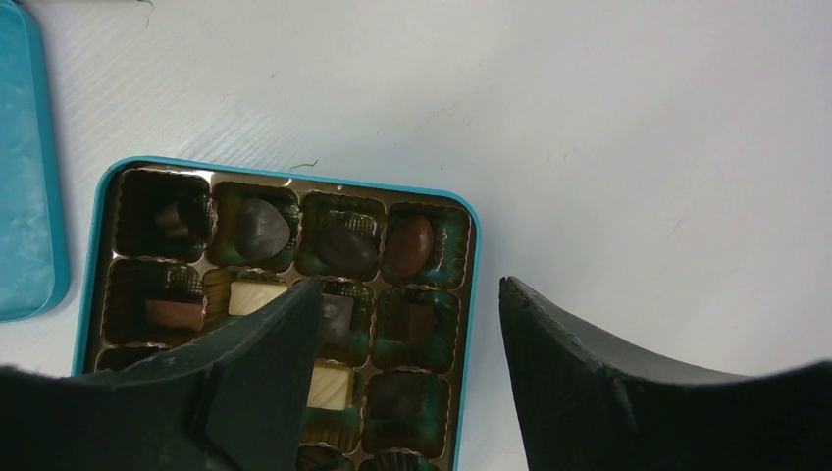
Question: If this image were displayed mirrored, would the part of the teal box located at (166, 235) show up on the right or left half?
Answer: right

Question: With respect to the lid located at (32, 245), does a leftward slide of the gripper in the camera image move it toward it or away from it?
Answer: toward it

